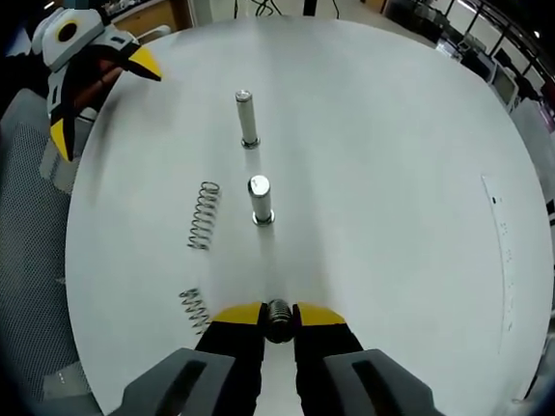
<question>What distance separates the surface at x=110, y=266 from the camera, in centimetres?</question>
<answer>About 13.8 cm</answer>
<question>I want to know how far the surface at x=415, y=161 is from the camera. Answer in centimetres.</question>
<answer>About 18.2 cm</answer>
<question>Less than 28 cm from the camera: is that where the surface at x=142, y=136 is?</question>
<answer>Yes</answer>
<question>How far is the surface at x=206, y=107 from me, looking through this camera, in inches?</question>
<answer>About 7.8 in</answer>
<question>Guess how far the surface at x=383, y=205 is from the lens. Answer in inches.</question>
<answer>About 6.5 in</answer>
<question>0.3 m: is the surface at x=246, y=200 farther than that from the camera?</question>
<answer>No</answer>
